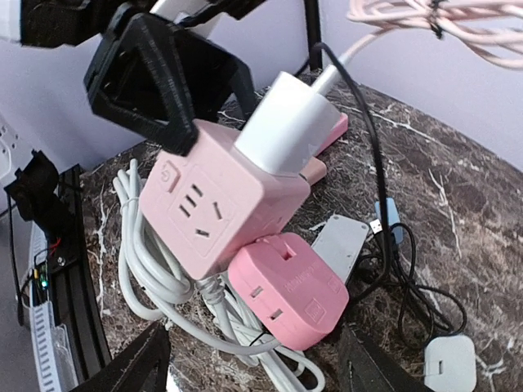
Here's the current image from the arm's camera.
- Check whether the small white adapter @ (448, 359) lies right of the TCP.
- yes
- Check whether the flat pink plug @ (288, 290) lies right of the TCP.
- yes
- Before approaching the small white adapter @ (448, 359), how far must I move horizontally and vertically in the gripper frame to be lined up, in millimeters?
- Shift 192 millimeters right and 143 millimeters down.
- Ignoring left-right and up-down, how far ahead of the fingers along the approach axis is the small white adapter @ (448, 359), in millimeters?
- 48 millimeters in the pointing direction.
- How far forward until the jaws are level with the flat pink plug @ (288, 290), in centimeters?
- Close to 2.4 centimeters.
